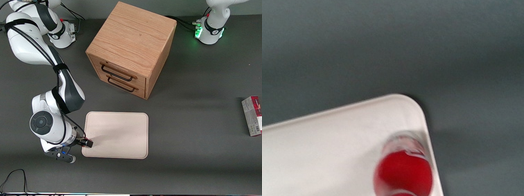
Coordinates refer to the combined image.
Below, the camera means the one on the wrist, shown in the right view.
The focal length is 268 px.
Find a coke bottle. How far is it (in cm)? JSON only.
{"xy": [401, 194], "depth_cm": 16.7}
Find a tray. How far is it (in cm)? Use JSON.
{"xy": [266, 176], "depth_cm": 33.7}
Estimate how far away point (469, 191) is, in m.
0.332
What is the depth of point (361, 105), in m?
0.325
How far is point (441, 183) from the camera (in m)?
0.332
